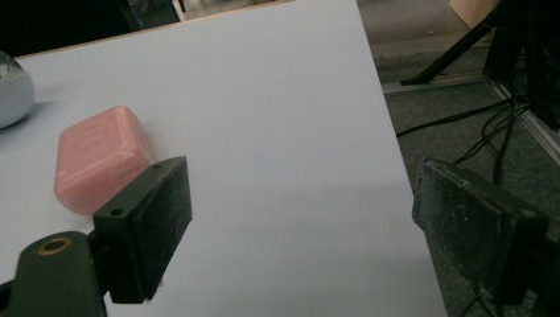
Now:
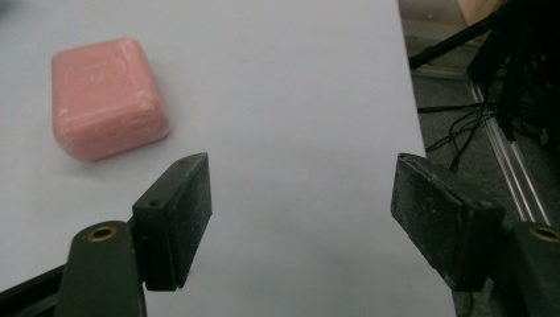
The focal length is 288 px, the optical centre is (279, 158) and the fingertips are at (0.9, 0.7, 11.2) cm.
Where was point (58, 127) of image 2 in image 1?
[57, 187]
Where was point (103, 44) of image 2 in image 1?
[99, 114]
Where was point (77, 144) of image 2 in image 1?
[74, 199]
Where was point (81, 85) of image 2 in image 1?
[77, 149]
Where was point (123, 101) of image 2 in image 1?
[109, 155]
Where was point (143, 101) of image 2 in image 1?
[125, 151]
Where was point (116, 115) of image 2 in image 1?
[103, 167]
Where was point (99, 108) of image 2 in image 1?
[89, 165]
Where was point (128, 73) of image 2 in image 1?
[116, 131]
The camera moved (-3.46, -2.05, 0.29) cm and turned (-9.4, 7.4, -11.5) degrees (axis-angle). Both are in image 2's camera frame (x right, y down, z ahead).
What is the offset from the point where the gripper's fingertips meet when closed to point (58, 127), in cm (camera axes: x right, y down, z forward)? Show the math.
Match in image 1: (57, 187)
Lens distortion: small
Corrected for the turn = (57, 187) rotated by (9.4, -7.4, 11.5) degrees = (-8, 86)
Disparity in x = -8 − 58 = -66 px
Pixels from centre = -8 − 279 = -287 px
Depth = (focal length × move right − pixels from centre × move ahead) / disparity = (288 × (-3.46) − (-287) × 0.29) / (-66) = (-996.48 − (-83.23)) / (-66) = -913.25 / (-66) = 13.8 cm
Right of the camera = (x − centre x) × depth / focal length = (58 − 279) × 13.8 / 288 = -10.6 cm
Down from the camera = (y − centre y) × depth / focal length = (127 − 158) × 13.8 / 288 = -1.5 cm
From the fingertips = (right, down, depth) − fingertips = (-10.6, -1.5, 13.8) − (0.9, 0.7, 11.2) = (-11.5, -2.2, 2.6) cm
Would the fingertips close on that exact spot? no
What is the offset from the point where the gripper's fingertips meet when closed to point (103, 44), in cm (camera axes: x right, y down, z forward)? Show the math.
Match in image 1: (99, 114)
Lens distortion: small
Corrected for the turn = (99, 114) rotated by (9.4, -7.4, 11.5) degrees = (51, 12)
Disparity in x = 51 − 103 = -52 px
Pixels from centre = 51 − 279 = -228 px
Depth = (focal length × move right − pixels from centre × move ahead) / disparity = (288 × (-3.46) − (-228) × 0.29) / (-52) = (-996.48 − (-66.12)) / (-52) = -930.36 / (-52) = 17.9 cm
Right of the camera = (x − centre x) × depth / focal length = (103 − 279) × 17.9 / 288 = -10.9 cm
Down from the camera = (y − centre y) × depth / focal length = (44 − 158) × 17.9 / 288 = -7.1 cm
From the fingertips = (right, down, depth) − fingertips = (-10.9, -7.1, 17.9) − (0.9, 0.7, 11.2) = (-11.8, -7.8, 6.7) cm
Would the fingertips close on that exact spot? no
